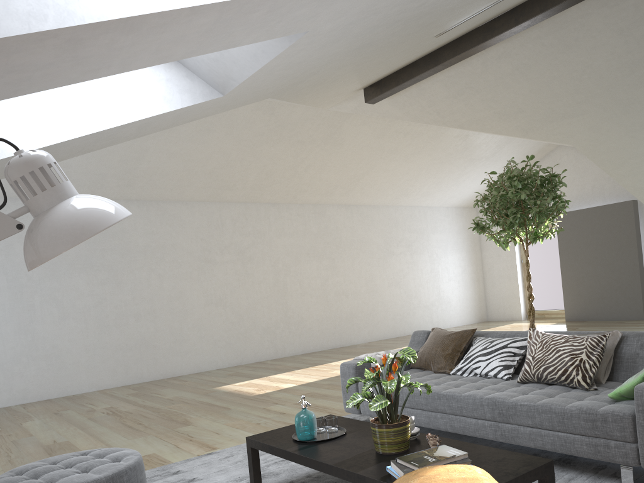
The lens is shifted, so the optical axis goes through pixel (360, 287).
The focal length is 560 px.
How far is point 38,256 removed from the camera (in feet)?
2.41

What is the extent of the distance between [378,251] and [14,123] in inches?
347

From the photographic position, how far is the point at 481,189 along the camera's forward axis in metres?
12.6

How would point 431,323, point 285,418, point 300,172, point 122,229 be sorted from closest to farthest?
point 285,418
point 122,229
point 300,172
point 431,323

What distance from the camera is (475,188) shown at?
1241 centimetres

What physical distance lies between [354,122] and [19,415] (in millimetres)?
5941

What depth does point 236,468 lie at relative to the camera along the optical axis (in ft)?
12.1

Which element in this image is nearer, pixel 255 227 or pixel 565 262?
pixel 255 227

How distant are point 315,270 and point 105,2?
8.80 metres

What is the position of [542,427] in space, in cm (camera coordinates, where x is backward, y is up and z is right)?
(-301, -76, 98)

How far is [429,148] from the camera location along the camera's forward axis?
10.0 metres

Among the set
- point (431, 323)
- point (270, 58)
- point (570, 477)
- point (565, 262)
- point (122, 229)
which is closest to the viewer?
point (570, 477)

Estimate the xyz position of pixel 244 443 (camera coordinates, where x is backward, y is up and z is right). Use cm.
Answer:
(-434, -121, -90)

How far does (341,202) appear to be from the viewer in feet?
35.8

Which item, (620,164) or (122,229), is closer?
(620,164)

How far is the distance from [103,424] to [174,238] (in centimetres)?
394

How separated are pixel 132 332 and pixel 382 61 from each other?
18.2ft

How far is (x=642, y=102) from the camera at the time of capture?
6445mm

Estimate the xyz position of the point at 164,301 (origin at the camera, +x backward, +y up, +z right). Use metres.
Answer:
(-8.71, -0.21, -3.06)

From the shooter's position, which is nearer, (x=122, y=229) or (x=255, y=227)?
(x=122, y=229)

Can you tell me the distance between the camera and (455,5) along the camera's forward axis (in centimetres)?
395

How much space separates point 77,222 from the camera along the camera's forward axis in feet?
2.42

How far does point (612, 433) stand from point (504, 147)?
9115 mm
